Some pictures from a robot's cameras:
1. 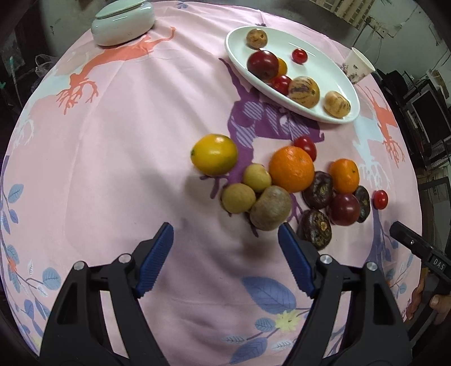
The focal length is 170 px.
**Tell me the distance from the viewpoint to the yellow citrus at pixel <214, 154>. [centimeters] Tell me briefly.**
The camera is 14.3 cm from the yellow citrus at pixel <214, 154>.

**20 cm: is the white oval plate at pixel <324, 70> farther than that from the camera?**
Yes.

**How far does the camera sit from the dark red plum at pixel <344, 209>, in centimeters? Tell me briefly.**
Depth: 15.1 cm.

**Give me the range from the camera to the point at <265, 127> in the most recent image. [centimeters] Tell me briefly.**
Close to 19.6 cm.

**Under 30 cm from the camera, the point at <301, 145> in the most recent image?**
Yes.

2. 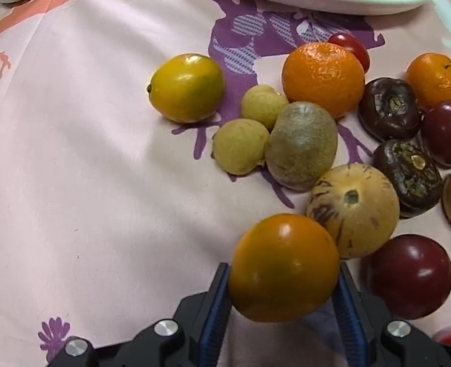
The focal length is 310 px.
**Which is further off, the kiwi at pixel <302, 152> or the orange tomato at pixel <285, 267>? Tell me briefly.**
That would be the kiwi.

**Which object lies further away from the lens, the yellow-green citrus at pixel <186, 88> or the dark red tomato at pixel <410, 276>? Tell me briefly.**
That's the yellow-green citrus.

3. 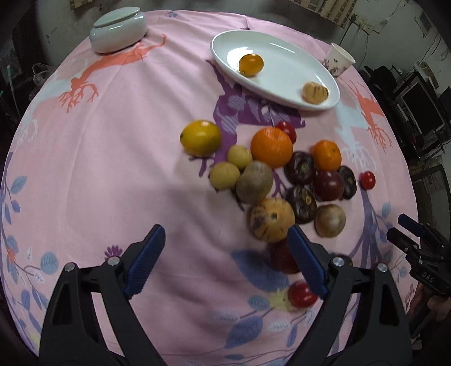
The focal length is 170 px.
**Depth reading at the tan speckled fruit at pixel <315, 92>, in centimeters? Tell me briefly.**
I'd estimate 22.1 cm.

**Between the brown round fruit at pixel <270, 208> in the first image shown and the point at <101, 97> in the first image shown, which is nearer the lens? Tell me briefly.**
The brown round fruit at pixel <270, 208> in the first image shown, it seems.

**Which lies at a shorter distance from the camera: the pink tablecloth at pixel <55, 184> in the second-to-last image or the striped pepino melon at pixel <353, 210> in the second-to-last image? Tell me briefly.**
The striped pepino melon is the nearer one.

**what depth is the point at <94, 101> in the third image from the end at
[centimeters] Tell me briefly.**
Close to 16.6 cm.

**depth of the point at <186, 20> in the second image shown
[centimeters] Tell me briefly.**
I'd say 21.9 cm.

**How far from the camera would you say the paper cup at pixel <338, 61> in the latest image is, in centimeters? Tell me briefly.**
26.2 cm or so.

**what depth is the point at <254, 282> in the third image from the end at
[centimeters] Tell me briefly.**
Depth: 14.4 cm.

